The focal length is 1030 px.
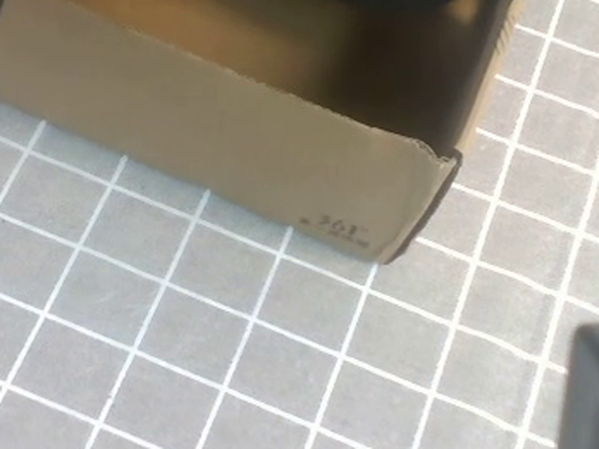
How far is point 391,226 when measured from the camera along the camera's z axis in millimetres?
494

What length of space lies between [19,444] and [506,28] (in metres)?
0.291

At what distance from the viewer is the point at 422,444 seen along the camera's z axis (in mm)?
507

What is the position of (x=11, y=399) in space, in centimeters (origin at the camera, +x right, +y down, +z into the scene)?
(-13.6, 8.3, 48.5)

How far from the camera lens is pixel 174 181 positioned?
0.545m

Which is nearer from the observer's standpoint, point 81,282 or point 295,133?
point 295,133

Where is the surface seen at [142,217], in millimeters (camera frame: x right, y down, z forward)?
(-82, -4, 533)

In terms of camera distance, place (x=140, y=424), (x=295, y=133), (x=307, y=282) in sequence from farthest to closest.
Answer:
1. (x=307, y=282)
2. (x=140, y=424)
3. (x=295, y=133)

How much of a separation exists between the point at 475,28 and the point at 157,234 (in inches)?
8.64

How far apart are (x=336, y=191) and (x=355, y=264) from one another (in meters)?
0.068

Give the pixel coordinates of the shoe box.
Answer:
[136,107]

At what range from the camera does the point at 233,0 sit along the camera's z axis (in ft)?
1.926

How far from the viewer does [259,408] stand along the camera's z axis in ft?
1.646

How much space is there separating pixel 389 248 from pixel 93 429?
168 millimetres

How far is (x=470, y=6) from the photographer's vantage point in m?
0.613

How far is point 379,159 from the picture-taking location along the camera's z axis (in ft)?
1.456

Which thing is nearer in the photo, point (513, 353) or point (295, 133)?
point (295, 133)

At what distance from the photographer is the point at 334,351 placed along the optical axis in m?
0.520
